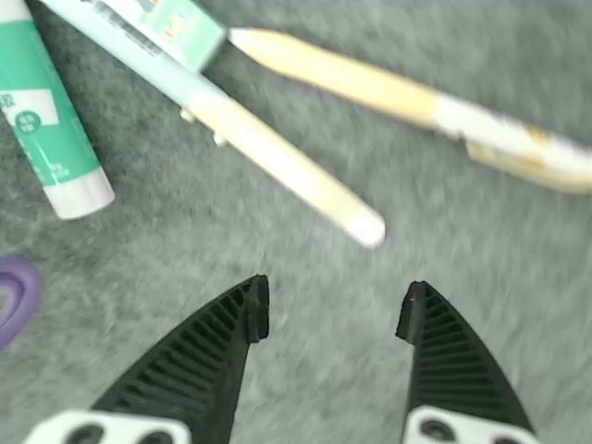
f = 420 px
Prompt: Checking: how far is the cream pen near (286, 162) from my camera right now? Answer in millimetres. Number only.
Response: 147

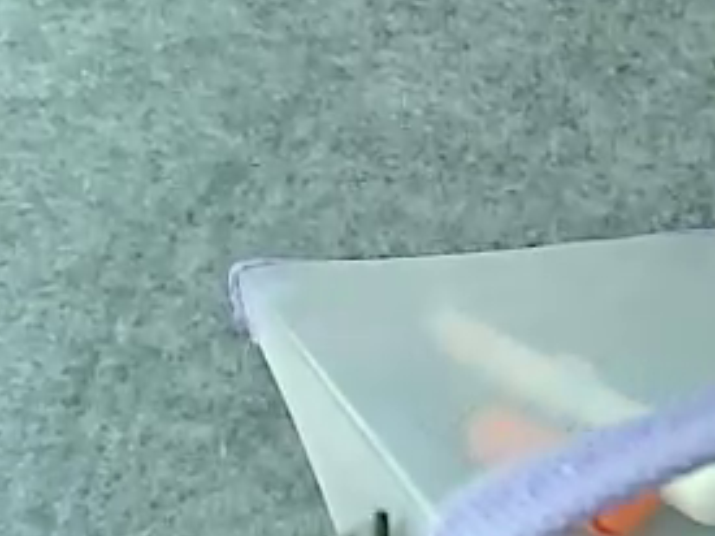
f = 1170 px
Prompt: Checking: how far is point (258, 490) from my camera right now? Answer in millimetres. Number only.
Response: 286

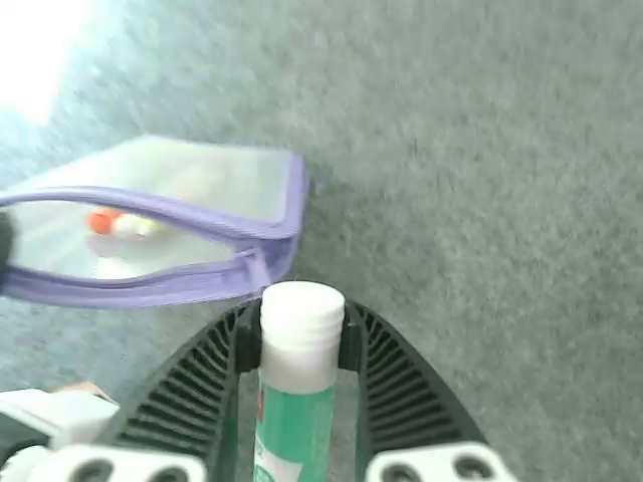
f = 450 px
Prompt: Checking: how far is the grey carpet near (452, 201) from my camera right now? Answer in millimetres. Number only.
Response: 341

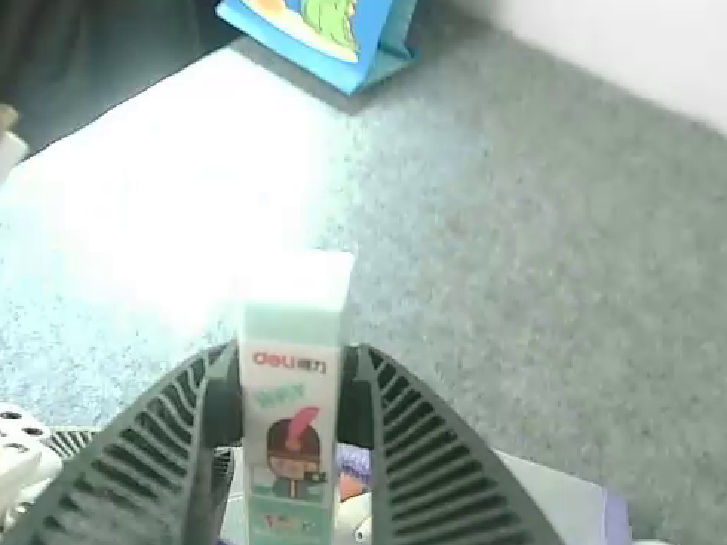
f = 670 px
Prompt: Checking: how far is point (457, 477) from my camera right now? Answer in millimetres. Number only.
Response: 97

